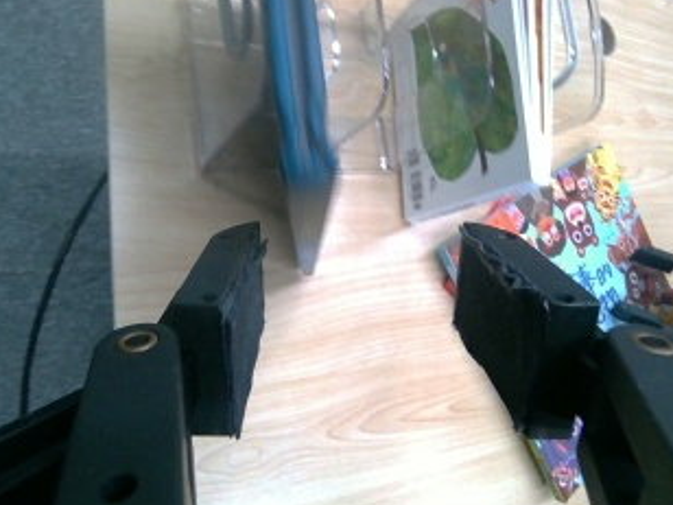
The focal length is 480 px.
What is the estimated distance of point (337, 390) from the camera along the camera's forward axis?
14.33 inches

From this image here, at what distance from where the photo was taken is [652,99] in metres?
0.61

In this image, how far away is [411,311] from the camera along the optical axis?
0.41 meters

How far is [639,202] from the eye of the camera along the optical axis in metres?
0.57

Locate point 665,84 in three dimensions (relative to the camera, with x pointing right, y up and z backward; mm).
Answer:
(426, 218, -631)

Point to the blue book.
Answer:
(298, 90)

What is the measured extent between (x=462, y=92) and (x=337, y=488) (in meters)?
0.30

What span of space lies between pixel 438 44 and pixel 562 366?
337mm

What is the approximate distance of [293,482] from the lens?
1.113ft

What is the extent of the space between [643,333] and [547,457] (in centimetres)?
42.0

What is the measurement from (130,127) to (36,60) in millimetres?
750

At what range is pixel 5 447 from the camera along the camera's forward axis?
0.06 meters

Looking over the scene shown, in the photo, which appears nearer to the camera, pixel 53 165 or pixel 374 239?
pixel 374 239

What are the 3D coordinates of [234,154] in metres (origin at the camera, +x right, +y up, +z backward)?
(-0.074, 0.071, -0.341)

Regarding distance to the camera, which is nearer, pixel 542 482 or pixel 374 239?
pixel 374 239

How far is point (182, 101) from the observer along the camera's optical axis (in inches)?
13.22

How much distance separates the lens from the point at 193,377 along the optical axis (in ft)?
0.24

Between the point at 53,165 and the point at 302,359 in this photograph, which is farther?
the point at 53,165
